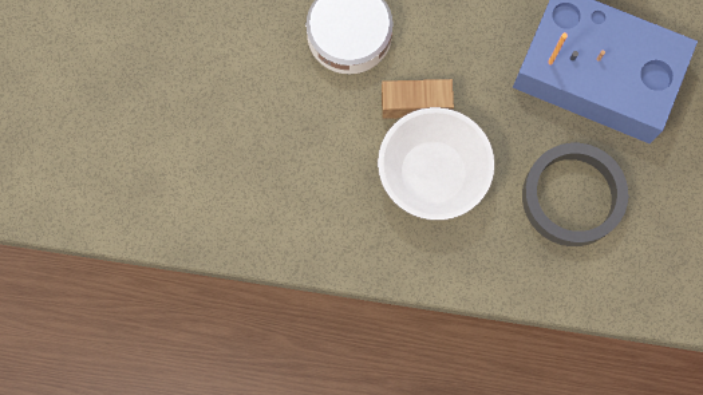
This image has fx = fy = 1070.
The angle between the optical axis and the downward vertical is 13°.
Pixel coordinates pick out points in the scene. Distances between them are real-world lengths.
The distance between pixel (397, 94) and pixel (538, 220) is 18.0 centimeters.
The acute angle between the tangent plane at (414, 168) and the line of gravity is 90°.
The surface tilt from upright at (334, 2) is 90°.
